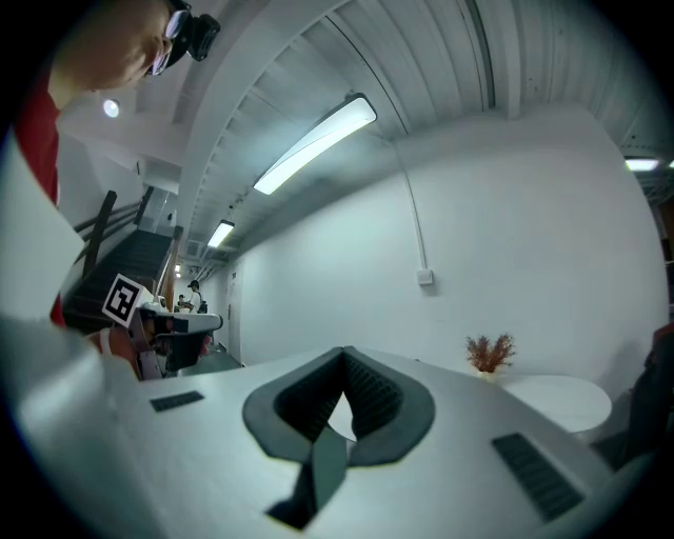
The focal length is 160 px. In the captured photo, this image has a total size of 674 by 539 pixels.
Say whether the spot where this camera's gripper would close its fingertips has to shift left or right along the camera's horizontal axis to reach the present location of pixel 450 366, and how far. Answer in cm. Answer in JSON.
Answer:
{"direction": "right", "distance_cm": 64.4}

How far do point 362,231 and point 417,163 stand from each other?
0.734m

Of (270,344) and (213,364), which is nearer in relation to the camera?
(270,344)

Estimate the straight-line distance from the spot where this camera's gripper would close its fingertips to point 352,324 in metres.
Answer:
1.165

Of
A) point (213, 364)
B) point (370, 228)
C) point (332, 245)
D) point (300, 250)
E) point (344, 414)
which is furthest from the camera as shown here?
point (213, 364)

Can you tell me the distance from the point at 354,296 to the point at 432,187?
3.317 feet

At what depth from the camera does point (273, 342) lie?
5.990 feet

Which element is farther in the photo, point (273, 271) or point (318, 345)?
point (273, 271)

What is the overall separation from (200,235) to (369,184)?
394.7 cm

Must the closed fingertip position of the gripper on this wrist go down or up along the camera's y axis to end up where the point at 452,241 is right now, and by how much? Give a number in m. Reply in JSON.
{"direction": "up", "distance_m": 0.206}

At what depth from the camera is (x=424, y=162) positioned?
1.057 meters

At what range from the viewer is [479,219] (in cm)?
77.2

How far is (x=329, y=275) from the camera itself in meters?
1.446

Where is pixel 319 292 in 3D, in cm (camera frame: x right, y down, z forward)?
(-20.1, 24.6, 147.7)

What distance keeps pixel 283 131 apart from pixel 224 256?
4.072 m

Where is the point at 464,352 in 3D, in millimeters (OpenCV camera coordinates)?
(702, 488, 699)

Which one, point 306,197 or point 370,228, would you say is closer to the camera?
point 370,228

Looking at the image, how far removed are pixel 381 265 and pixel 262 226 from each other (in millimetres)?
2460

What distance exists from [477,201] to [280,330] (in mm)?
2215

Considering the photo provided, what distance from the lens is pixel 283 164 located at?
1.151 meters

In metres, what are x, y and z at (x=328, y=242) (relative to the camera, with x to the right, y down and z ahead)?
(-0.126, -0.231, 1.544)

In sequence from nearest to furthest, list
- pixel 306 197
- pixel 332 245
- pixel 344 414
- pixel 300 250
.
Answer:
pixel 344 414
pixel 332 245
pixel 300 250
pixel 306 197

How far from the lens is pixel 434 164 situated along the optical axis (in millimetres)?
1003

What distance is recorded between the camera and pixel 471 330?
27.85 inches

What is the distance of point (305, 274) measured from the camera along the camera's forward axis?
165.5cm

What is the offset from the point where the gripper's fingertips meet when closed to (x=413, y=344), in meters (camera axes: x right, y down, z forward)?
(0.463, 0.443, 0.785)

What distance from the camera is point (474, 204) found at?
2.625 feet
